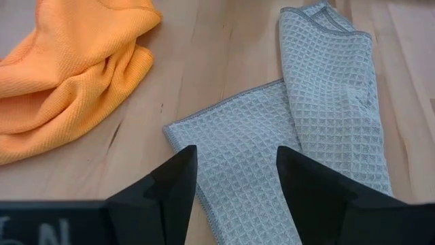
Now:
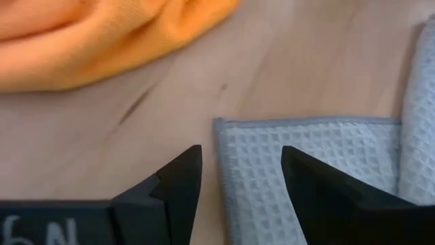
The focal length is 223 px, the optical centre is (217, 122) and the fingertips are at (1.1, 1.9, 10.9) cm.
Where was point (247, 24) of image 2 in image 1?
[164, 66]
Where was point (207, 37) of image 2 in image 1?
[143, 83]
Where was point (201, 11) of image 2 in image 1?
[133, 71]
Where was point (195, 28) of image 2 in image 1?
[133, 82]
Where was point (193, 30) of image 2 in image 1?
[133, 83]
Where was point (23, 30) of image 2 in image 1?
[48, 118]
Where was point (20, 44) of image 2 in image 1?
[47, 125]
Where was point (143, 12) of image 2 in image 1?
[101, 85]
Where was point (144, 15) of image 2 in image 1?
[102, 87]
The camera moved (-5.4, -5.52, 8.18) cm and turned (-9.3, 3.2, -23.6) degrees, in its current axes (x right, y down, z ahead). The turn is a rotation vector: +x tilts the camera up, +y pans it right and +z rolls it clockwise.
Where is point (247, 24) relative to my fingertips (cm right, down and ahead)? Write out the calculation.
Same point in image 1: (164, 66)
Lens distortion: small
With the camera's turn undone = (164, 66) rotated by (9.3, -3.2, 23.6) degrees = (184, 5)
Shift in x = 184 - 247 = -63 px
Pixels from centre = 184 - 217 = -33 px
Depth = (focal length * move right - pixels from centre * move ahead) / shift = (223 * (-5.4) - (-33) * 8.18) / (-63) = (-1204.2 - (-269.94)) / (-63) = -934.26 / (-63) = 14.8 cm
Right of the camera = (x - centre x) * depth / focal length = (247 - 217) * 14.8 / 223 = 2.0 cm
Down from the camera = (y - centre y) * depth / focal length = (24 - 122) * 14.8 / 223 = -6.5 cm
From the fingertips = (right, down, depth) - fingertips = (2.0, -6.5, 14.8) - (1.1, 1.9, 10.9) = (0.9, -8.4, 3.9) cm
Between the fingers? no
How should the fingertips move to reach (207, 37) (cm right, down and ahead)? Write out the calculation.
Same point in image 1: (143, 83)
Lens distortion: small
With the camera's turn undone = (143, 83) rotated by (9.3, -3.2, 23.6) degrees = (156, 13)
Shift in x = 156 - 207 = -51 px
Pixels from centre = 156 - 217 = -61 px
Depth = (focal length * move right - pixels from centre * move ahead) / shift = (223 * (-5.4) - (-61) * 8.18) / (-51) = (-1204.2 - (-498.98)) / (-51) = -705.22 / (-51) = 13.8 cm
Right of the camera = (x - centre x) * depth / focal length = (207 - 217) * 13.8 / 223 = -0.6 cm
Down from the camera = (y - centre y) * depth / focal length = (37 - 122) * 13.8 / 223 = -5.3 cm
From the fingertips = (right, down, depth) - fingertips = (-0.6, -5.3, 13.8) - (1.1, 1.9, 10.9) = (-1.7, -7.2, 2.9) cm
Between the fingers? no
